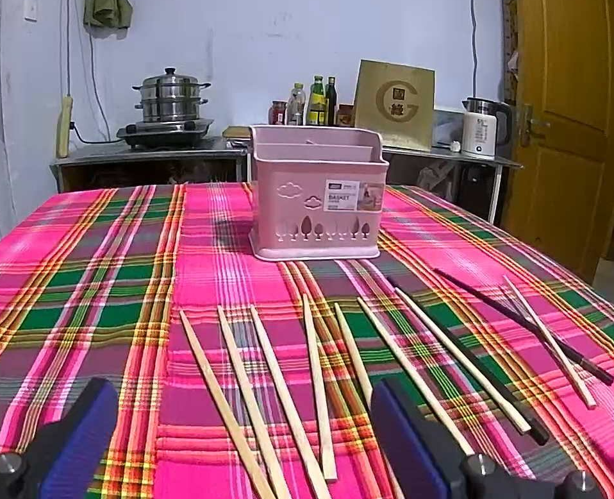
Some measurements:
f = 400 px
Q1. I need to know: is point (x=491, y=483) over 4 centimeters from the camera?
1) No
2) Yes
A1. 2

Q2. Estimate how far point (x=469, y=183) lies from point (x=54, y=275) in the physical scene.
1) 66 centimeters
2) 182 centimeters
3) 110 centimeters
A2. 2

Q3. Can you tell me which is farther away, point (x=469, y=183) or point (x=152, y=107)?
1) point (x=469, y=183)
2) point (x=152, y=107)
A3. 1

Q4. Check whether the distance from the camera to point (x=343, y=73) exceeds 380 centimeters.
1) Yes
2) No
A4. 2

